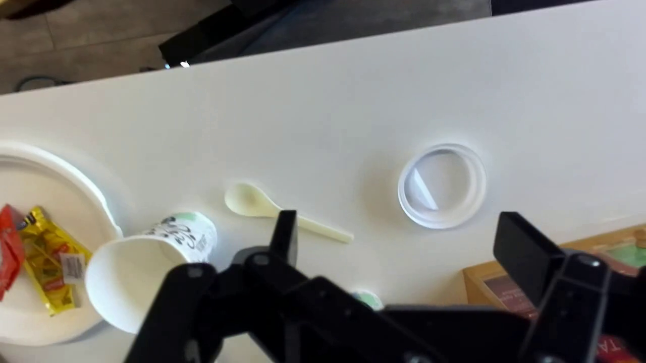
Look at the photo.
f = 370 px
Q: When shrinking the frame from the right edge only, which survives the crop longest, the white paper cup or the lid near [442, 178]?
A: The white paper cup
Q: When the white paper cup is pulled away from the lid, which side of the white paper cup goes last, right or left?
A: Right
